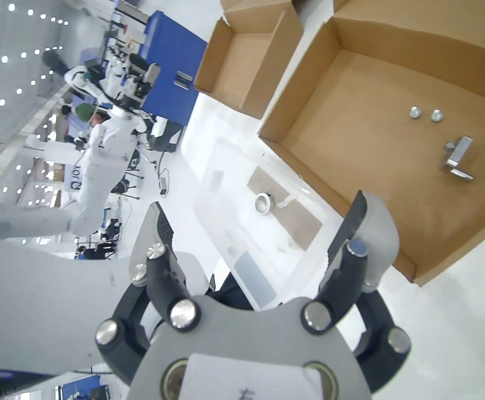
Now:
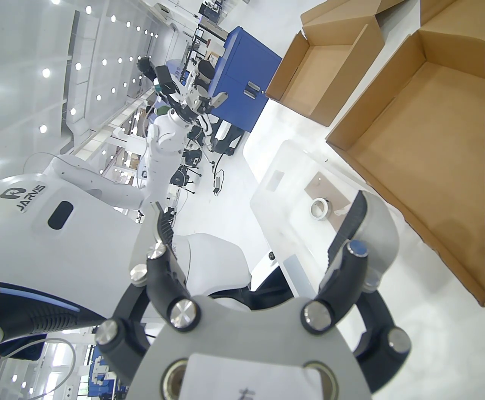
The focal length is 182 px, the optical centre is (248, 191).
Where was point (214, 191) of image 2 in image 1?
[161, 193]
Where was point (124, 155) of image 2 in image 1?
[44, 167]
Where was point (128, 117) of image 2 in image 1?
[42, 121]
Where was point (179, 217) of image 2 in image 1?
[126, 229]
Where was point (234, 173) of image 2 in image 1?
[179, 171]
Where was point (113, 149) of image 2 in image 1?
[30, 162]
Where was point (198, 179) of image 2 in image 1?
[141, 182]
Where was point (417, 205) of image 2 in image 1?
[346, 191]
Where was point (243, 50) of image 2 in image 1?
[166, 37]
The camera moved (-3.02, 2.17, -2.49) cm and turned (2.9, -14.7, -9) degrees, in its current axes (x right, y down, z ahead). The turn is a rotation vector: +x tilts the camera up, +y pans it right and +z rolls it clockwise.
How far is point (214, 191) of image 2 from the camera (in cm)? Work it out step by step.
Same point in image 1: (161, 193)
Lens distortion: small
With the camera's turn undone = (161, 193) rotated by (-2.9, 14.7, 9) degrees = (213, 193)
Disparity in y = 193 - 191 = 2 px, too small to triangulate
Depth by eye ~ 321.2 cm
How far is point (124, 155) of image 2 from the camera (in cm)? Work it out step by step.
Same point in image 1: (44, 167)
Lens distortion: too large to triangulate
Depth by eye ~ 524.0 cm
